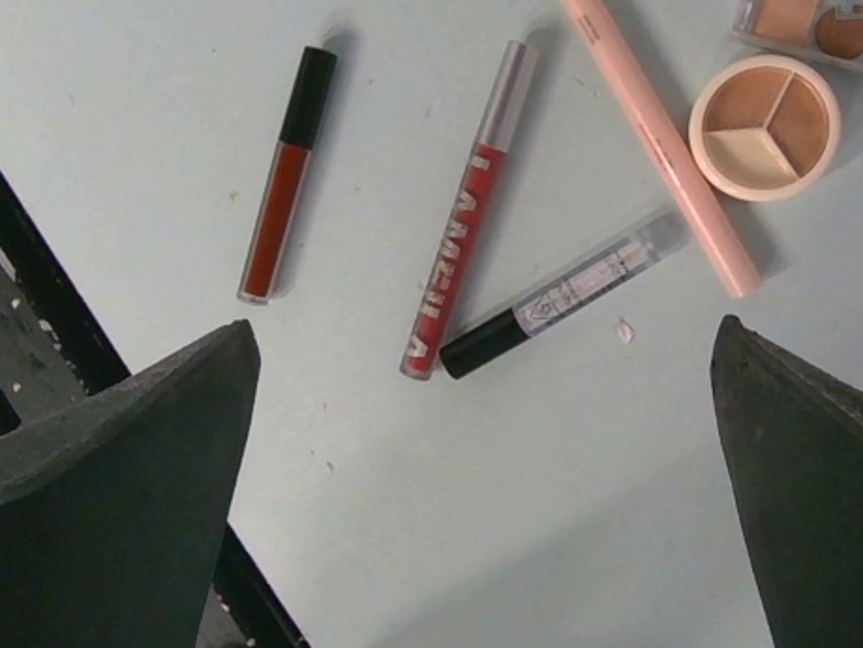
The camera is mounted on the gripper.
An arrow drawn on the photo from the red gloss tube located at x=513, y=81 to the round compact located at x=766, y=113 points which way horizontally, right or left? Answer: right
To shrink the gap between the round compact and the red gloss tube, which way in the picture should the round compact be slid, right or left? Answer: left
